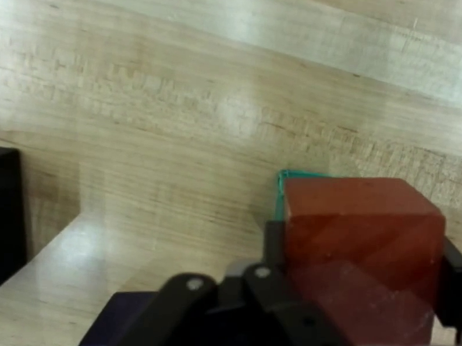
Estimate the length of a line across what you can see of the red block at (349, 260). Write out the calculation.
True size ≈ 5.1 cm
Edge pixels: (284, 260), (440, 262)
Size in pixels = √((440 − 284)² + (262 − 260)²) = 156 px
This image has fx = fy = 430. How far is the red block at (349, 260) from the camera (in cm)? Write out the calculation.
Distance = focal length × true size / size in pixels = 430 × 5.1 / 156 = 14.1 cm
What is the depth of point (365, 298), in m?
0.140
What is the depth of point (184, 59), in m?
0.211
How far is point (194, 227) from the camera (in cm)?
23.6
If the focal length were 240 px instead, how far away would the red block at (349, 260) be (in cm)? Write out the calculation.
Distance = focal length × true size / size in pixels = 240 × 5.1 / 156 = 7.8 cm
